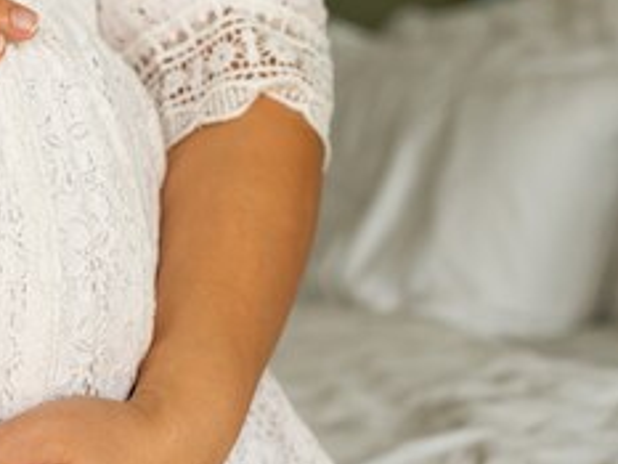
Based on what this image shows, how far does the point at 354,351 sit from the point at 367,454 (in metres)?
0.42

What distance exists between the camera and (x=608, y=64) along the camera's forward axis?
87.1 inches

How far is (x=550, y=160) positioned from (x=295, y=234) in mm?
1127

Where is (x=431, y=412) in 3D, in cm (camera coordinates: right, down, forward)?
(10, 14, 162)

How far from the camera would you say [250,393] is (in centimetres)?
102

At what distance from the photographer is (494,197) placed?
87.4 inches

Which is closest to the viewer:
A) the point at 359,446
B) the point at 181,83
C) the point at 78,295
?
the point at 78,295

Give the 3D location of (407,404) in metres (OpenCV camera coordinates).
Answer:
(0.08, 0.14, 1.67)

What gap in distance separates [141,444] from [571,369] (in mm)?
795

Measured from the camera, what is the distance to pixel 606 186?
2198 mm

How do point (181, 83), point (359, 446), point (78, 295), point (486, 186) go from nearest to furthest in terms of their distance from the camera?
point (78, 295)
point (181, 83)
point (359, 446)
point (486, 186)

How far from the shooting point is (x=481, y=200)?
7.30 ft

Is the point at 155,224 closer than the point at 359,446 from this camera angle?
Yes

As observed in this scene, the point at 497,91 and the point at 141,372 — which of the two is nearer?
the point at 141,372

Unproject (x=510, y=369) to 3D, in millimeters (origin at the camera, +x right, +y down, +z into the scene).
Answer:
(171, 117, 1719)

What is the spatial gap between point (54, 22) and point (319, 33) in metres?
0.19

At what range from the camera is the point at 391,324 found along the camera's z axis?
2105mm

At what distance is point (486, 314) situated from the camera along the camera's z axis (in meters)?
2.19

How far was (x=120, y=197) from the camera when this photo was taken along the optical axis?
0.99 m

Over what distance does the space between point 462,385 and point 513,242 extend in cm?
54

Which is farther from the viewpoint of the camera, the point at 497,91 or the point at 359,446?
the point at 497,91

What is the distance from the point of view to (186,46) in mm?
1120

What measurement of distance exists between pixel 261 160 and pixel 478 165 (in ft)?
3.81
